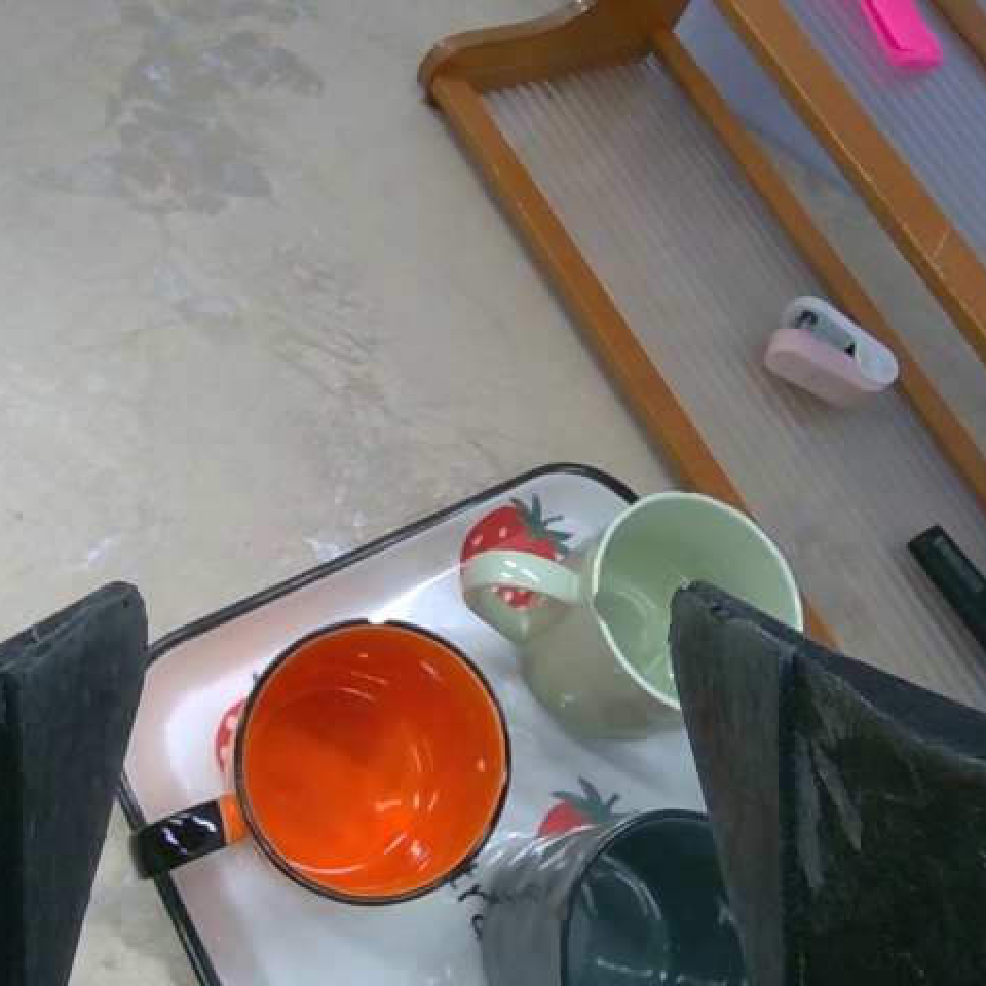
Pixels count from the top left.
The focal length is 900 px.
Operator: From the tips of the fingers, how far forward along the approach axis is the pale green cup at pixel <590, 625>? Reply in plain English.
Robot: Measured along the approach axis, the fingertips are short of the pale green cup at pixel <590, 625> by 8.7 centimetres.
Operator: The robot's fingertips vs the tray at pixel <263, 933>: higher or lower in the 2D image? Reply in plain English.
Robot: In the 2D image, the robot's fingertips appear higher than the tray at pixel <263, 933>.
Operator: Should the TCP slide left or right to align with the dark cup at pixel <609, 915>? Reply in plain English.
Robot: For alignment with the dark cup at pixel <609, 915>, the direction of travel is right.
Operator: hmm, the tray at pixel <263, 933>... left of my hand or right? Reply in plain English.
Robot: With respect to the fingers, the tray at pixel <263, 933> is located on the left.
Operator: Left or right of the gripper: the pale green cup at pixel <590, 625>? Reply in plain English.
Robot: In the photo, the pale green cup at pixel <590, 625> is found to the right of the gripper.
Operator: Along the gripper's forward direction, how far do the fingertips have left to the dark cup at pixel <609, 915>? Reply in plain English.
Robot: For the fingertips to be even with the dark cup at pixel <609, 915>, the arm must advance 1.4 centimetres.
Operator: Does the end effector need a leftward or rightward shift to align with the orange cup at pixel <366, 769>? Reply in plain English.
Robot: From the hand's current position, the orange cup at pixel <366, 769> is to the left.
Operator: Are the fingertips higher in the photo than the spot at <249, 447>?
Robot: No.
